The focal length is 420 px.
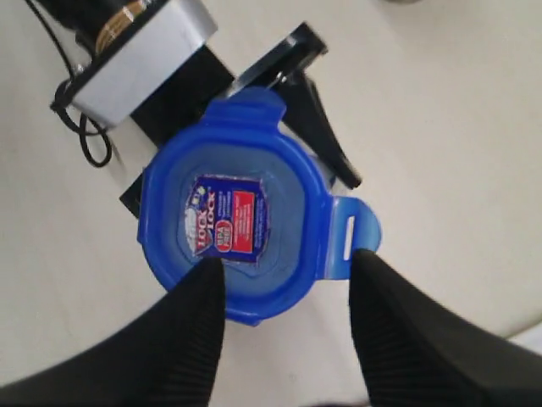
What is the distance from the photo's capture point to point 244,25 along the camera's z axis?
1.248 ft

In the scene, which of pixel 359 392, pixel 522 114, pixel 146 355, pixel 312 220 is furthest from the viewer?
pixel 522 114

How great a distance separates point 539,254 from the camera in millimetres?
351

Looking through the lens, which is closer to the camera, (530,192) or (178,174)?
(178,174)

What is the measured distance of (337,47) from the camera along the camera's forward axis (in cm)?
38.1

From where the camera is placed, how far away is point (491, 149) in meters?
0.370

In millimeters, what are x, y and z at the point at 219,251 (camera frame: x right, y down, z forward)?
(-20, 26, 167)

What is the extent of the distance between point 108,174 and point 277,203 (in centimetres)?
23.6

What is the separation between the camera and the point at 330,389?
32.7 centimetres

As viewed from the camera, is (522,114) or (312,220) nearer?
(312,220)

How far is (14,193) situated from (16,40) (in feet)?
0.454

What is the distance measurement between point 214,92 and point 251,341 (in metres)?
0.202

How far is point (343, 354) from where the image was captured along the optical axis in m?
0.333

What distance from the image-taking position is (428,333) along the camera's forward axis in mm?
74

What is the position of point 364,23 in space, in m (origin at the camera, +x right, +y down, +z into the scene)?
(0.087, -0.150, 0.387)

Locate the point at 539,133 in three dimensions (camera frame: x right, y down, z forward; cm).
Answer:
(23.9, -4.7, 37.4)

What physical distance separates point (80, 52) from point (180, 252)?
277 millimetres

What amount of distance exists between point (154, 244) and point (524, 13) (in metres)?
0.415

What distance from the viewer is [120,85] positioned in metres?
0.180

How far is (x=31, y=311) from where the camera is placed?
0.334 meters

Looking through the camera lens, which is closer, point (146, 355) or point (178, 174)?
point (146, 355)

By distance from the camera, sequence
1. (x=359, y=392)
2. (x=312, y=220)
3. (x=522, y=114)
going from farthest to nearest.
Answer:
(x=522, y=114)
(x=359, y=392)
(x=312, y=220)

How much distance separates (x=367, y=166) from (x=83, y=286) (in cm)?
25.5
